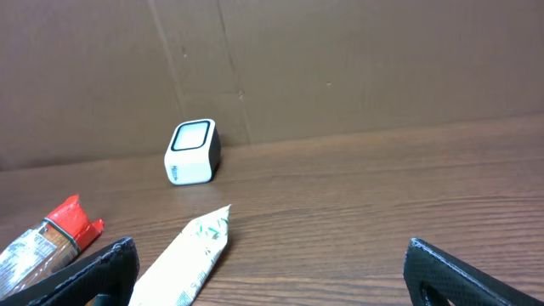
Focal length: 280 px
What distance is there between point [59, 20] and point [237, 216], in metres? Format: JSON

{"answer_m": 0.594}

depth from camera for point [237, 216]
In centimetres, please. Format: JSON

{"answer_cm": 41.6}

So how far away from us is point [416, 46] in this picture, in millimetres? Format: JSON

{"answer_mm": 511}

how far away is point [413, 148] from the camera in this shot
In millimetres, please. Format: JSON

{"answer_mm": 499}

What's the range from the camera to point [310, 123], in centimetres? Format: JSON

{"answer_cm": 61.4}

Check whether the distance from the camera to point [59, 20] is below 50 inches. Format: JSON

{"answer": true}

